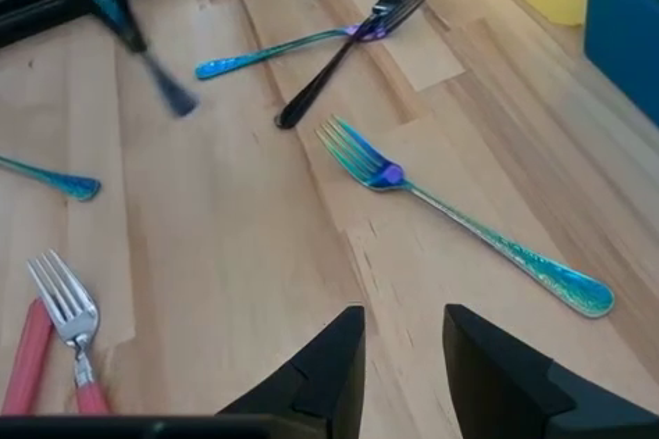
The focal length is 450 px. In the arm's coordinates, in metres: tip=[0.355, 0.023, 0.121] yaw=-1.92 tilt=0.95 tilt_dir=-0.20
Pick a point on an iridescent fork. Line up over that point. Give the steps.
Iridescent fork: at (466, 224)
Going straight down, the gripper lands at: (441, 428)
Offset right in the picture ≈ 0.024 m
Offset up in the picture ≈ 0.112 m
Picture right, in the arm's axes = (cos(yaw), sin(yaw)) = (cos(-1.92), sin(-1.92)) = (-0.342, -0.940)
Picture up, in the arm's axes = (-sin(yaw), cos(yaw)) = (0.940, -0.342)
Move = offset right × picture right + offset up × picture up = 0.024 × (-0.342, -0.940) + 0.112 × (0.940, -0.342) = (0.097, -0.061) m
New position = tip + move = (0.355, 0.023) + (0.097, -0.061) = (0.452, -0.038) m
Distance to move = √(0.097² + (-0.061)²) = 0.115 m
Lined up before the move (within 0.02 m)? 0.115 ≥ 0.02, so no
